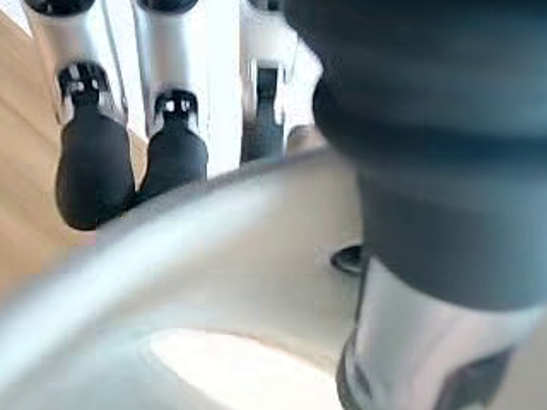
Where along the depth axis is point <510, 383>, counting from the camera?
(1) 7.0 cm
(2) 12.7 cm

(2) 12.7 cm

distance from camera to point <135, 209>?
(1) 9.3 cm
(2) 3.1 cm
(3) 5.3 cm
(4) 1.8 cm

(1) 9.3 cm

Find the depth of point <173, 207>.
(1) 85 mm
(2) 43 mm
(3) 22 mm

(1) 85 mm

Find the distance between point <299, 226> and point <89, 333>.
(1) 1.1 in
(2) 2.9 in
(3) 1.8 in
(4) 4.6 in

(3) 1.8 in

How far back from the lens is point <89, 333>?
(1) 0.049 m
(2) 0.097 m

(2) 0.097 m

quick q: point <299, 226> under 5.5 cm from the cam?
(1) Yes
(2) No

(2) No

